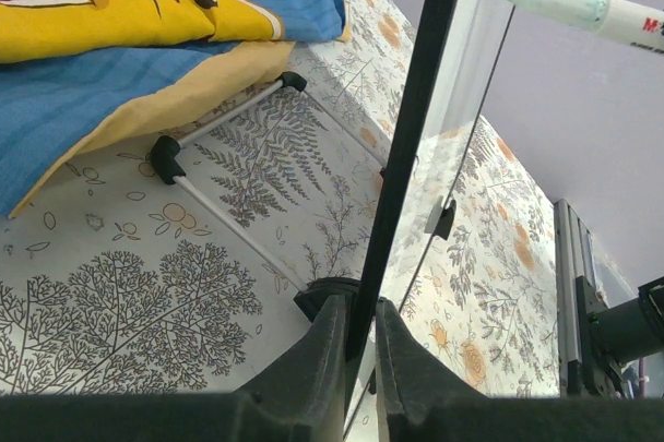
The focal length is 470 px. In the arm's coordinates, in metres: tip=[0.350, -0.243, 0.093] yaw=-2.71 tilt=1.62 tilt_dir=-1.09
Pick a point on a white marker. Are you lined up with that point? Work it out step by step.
White marker: pixel (620, 20)
Spot straight below the gripper: (227, 399)
Gap right in the picture: about 0.001 m
Gap up in the picture: about 0.039 m
Picture right, in the arm's axes = (cos(yaw), sin(yaw)) = (cos(-2.71), sin(-2.71)) = (-0.908, -0.418)
Picture up, in the arm's axes = (-sin(yaw), cos(yaw)) = (0.418, -0.908)
Move = gap right * picture right + gap up * picture up = 0.001 * (-0.908, -0.418) + 0.039 * (0.418, -0.908) = (0.015, -0.036) m
New position = tip + move = (0.350, -0.243) + (0.015, -0.036) = (0.365, -0.279) m
Length of the move = sqrt(0.015^2 + (-0.036)^2) = 0.039 m
Lined up (within 0.02 m)? 0.039 >= 0.02, so no
